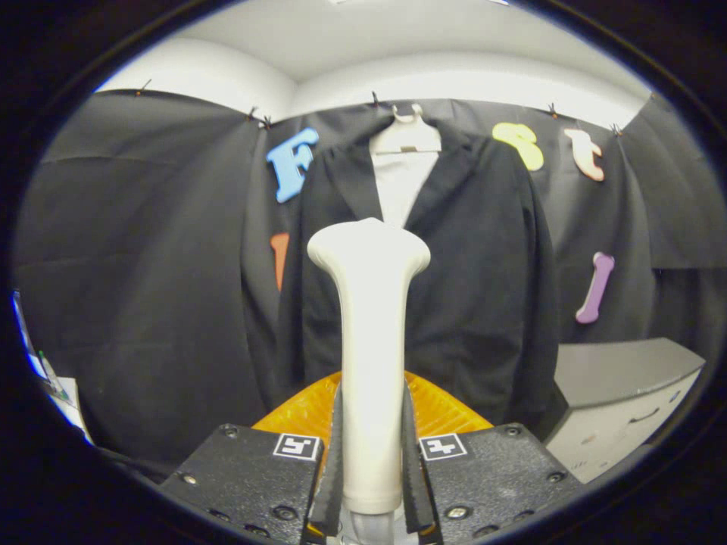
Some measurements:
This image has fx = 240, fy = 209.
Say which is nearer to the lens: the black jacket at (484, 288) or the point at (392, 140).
Closer: the black jacket at (484, 288)

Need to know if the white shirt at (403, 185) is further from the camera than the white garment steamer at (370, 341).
Yep

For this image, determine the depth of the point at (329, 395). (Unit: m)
Close to 0.108 m.

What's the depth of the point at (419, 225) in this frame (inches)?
13.0 in from the camera.

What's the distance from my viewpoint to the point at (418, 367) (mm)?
I'd estimate 307 mm.

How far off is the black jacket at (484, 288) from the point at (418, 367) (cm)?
Close to 15.3 cm.

